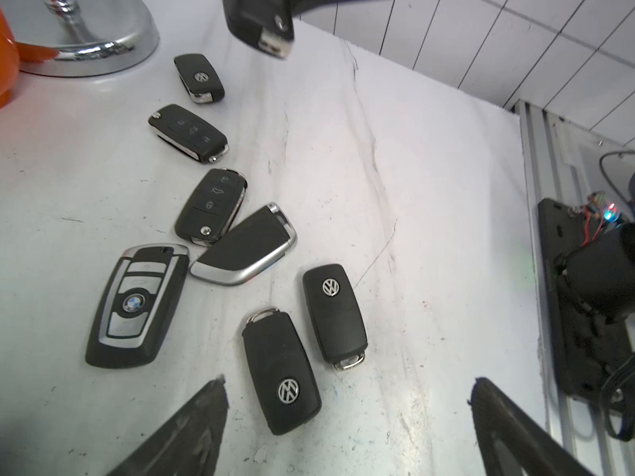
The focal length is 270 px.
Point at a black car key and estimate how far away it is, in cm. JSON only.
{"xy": [276, 356], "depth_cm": 16.2}
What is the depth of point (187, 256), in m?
0.18
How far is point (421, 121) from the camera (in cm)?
33.4
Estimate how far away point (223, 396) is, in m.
0.10
